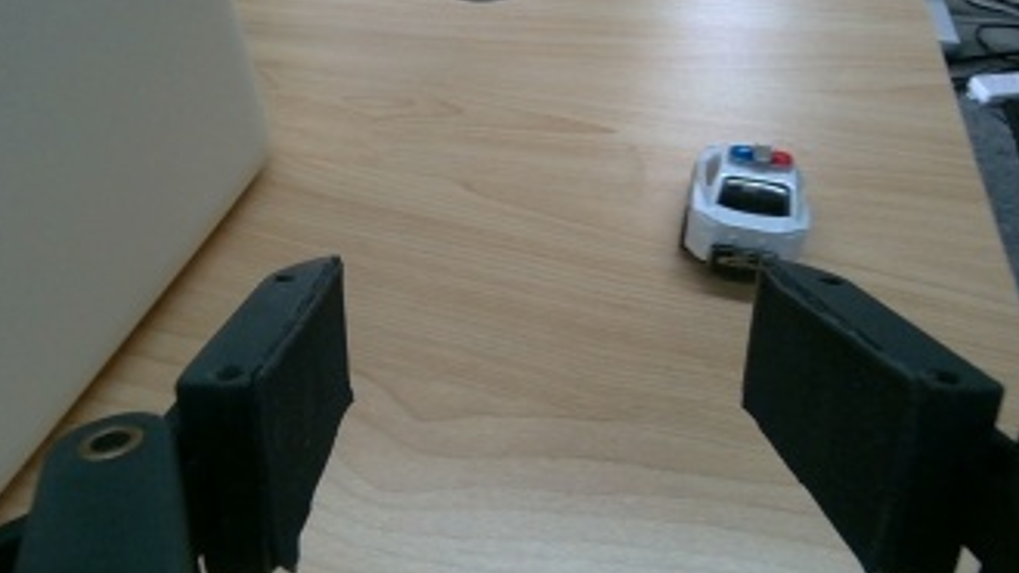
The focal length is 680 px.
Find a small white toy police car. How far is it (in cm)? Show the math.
Pixel: (747, 209)
Edges: (740, 277), (757, 145)
Apparent size = sqrt((757 - 740)^2 + (277 - 145)^2) = 133 px
True size: about 4.6 cm
Depth = focal length * true size / apparent size = 680 * 4.6 / 133 = 23.5 cm
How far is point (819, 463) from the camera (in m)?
0.083
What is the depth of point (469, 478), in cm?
19.7
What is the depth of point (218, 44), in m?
0.243
